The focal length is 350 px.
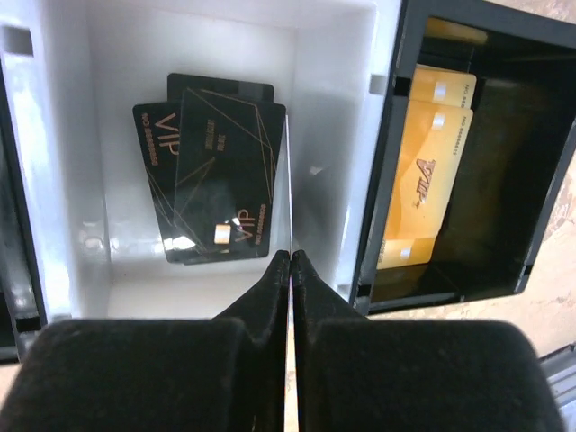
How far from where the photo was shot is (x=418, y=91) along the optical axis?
0.21 m

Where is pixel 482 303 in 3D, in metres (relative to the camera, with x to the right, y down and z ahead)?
(0.180, 0.079, 0.333)

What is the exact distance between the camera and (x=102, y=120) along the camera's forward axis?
0.17 meters

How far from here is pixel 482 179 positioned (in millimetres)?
227

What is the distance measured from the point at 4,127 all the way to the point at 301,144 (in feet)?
0.40

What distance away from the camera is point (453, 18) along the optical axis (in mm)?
133

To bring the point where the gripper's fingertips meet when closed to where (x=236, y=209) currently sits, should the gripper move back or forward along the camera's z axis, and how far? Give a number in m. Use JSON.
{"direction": "forward", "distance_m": 0.050}

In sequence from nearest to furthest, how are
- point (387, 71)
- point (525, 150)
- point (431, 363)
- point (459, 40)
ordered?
point (431, 363)
point (387, 71)
point (459, 40)
point (525, 150)

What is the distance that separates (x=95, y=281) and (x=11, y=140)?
0.228ft

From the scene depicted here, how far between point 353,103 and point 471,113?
132 millimetres

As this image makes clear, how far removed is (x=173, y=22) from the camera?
164 mm

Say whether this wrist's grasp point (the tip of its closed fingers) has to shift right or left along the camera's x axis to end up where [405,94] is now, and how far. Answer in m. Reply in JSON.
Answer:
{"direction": "right", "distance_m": 0.044}

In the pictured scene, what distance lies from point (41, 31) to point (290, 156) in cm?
12.7

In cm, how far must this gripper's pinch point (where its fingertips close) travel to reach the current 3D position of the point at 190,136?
8.1

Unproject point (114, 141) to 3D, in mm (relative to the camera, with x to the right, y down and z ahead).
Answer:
(-90, -39, 175)

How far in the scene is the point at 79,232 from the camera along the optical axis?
4.93 inches

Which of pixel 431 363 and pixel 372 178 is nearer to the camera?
pixel 431 363

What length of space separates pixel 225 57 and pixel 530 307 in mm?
380

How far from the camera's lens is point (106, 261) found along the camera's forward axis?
180mm

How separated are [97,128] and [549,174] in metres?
0.23

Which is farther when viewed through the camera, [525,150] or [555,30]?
[525,150]

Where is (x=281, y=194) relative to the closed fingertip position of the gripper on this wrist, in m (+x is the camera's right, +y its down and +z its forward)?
(-0.006, -0.031, 0.057)

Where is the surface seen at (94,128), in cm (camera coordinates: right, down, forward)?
(-9.1, -4.2, 16.0)

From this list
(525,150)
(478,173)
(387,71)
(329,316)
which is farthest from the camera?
(478,173)

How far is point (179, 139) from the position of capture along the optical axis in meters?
0.17

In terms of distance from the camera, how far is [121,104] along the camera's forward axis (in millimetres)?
170

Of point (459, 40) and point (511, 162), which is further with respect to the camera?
point (511, 162)
